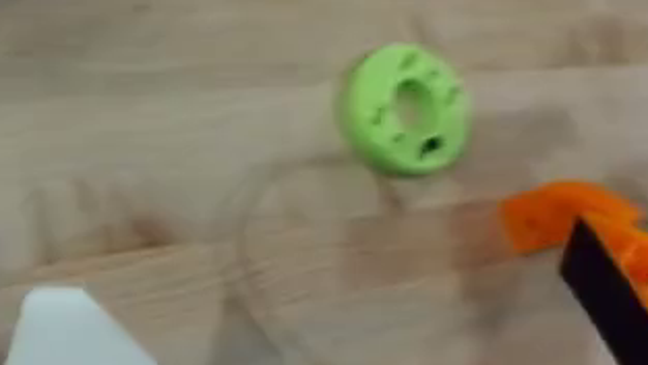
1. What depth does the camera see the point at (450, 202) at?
About 53.2 cm.
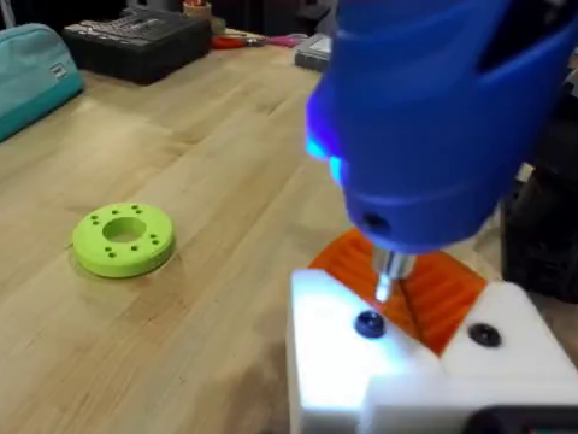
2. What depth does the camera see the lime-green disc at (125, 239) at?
About 40.6 cm.
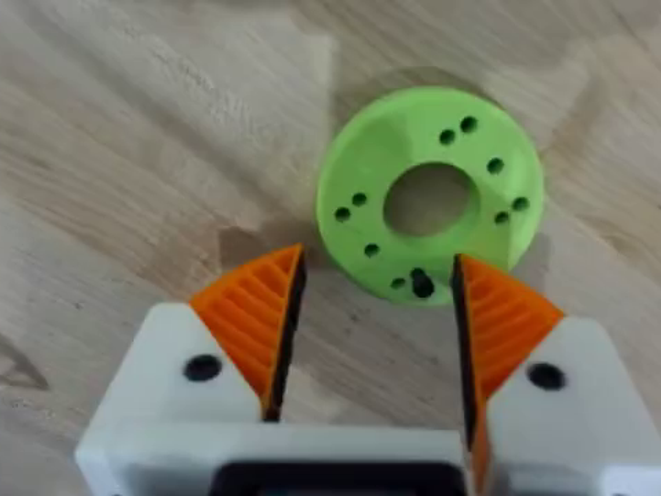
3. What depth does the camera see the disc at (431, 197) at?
About 20.7 cm.
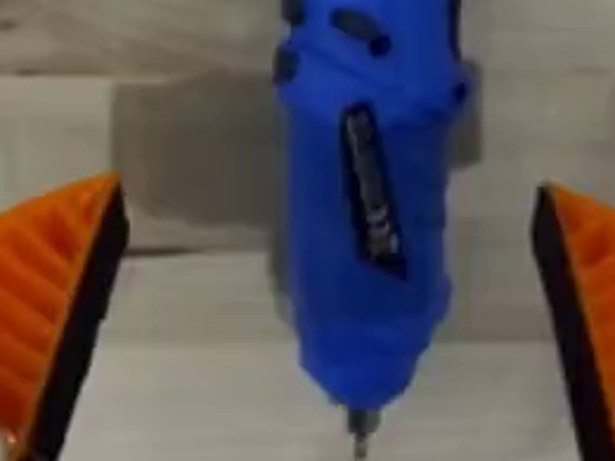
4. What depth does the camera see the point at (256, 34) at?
About 26.2 cm.
